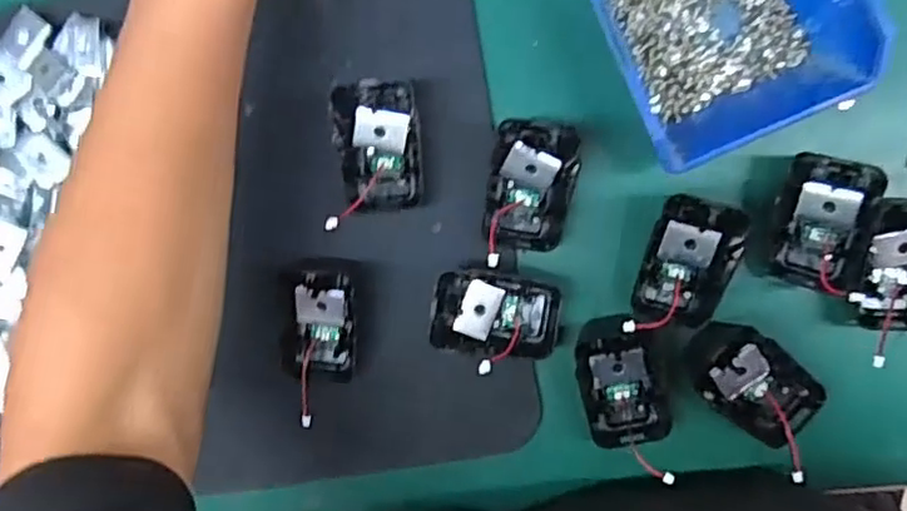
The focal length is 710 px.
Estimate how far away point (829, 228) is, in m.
0.348
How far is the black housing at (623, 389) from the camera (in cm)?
38.5
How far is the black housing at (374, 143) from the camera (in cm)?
37.8
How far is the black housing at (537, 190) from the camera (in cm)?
38.3
